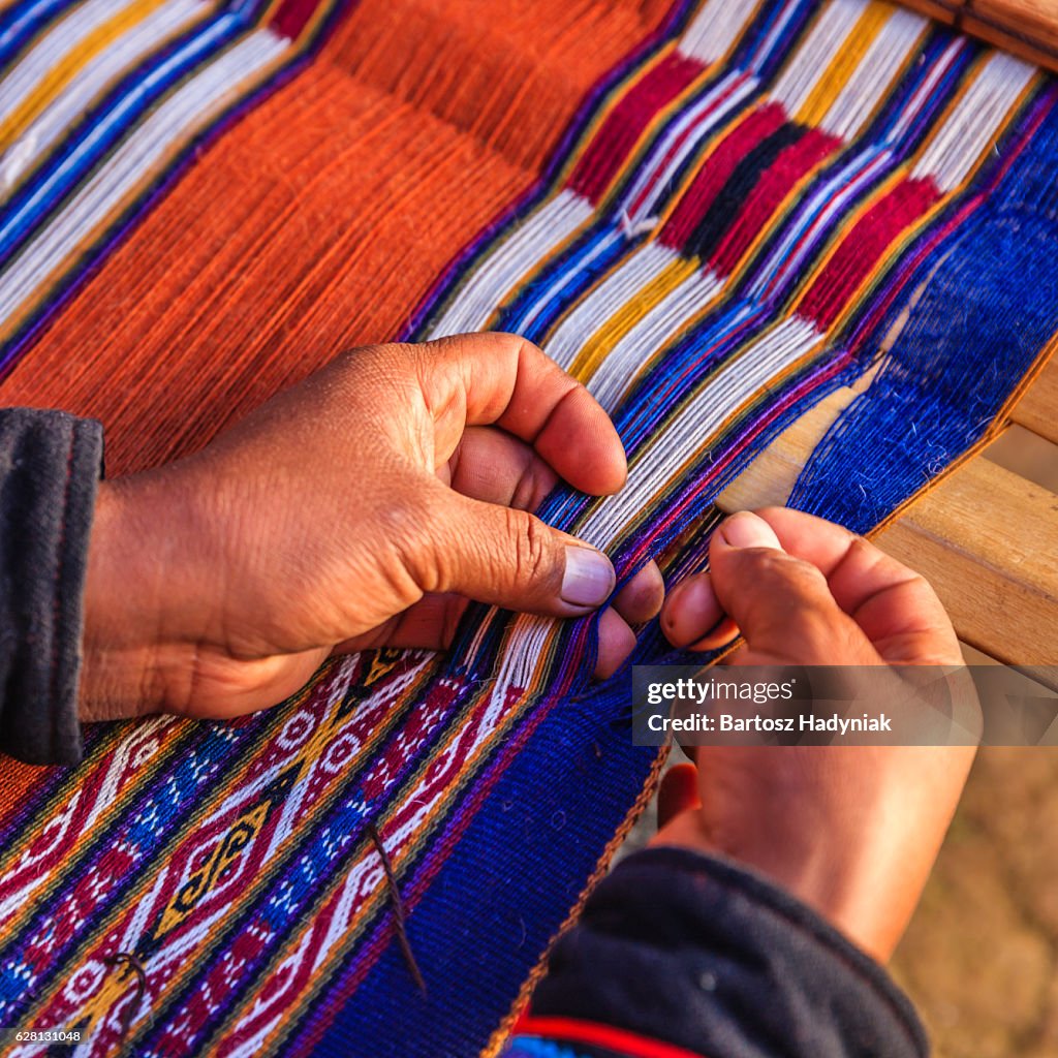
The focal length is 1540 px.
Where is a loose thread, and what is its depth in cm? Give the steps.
Location: (397, 908)
Endpoints: (371, 823), (425, 995)
Apparent span = sqrt((425 - 371)^2 + (995 - 823)^2) = 180 px
True span ≈ 4.3 cm
Depth = focal length * true span / apparent span = 1540 * 4.3 / 180 = 36.8 cm
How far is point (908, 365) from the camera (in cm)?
43.4
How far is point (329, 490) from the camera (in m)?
0.354
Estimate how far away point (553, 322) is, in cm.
44.3
